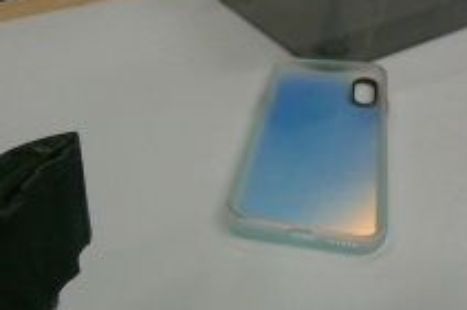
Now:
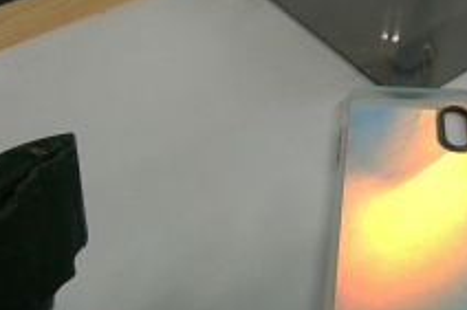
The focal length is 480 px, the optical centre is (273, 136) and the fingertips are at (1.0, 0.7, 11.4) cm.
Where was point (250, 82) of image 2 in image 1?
[198, 57]
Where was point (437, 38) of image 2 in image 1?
[360, 35]
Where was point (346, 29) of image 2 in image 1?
[288, 28]
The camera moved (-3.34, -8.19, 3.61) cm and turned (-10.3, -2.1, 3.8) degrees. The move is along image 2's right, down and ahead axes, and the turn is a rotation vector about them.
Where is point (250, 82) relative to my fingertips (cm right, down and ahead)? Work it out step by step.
Same point in image 1: (198, 57)
Lens distortion: small
With the camera's turn undone = (198, 57) rotated by (10.3, 2.1, -3.8) degrees = (205, -30)
Parallax in y = -30 - 82 = -112 px
Pixels from centre = -30 - 136 = -166 px
Depth = (focal length · move down - pixels from centre · move ahead) / parallax = (480 · (-8.19) - (-166) · 3.61) / (-112) = (-3931.2 - (-599.26)) / (-112) = -3331.94 / (-112) = 29.7 cm
Right of the camera = (x - centre x) · depth / focal length = (250 - 273) · 29.7 / 480 = -1.4 cm
Down from the camera = (y - centre y) · depth / focal length = (82 - 136) · 29.7 / 480 = -3.3 cm
From the fingertips = (right, down, depth) - fingertips = (-1.4, -3.3, 29.7) - (1.0, 0.7, 11.4) = (-2.4, -4.0, 18.3) cm
Between the fingers? no
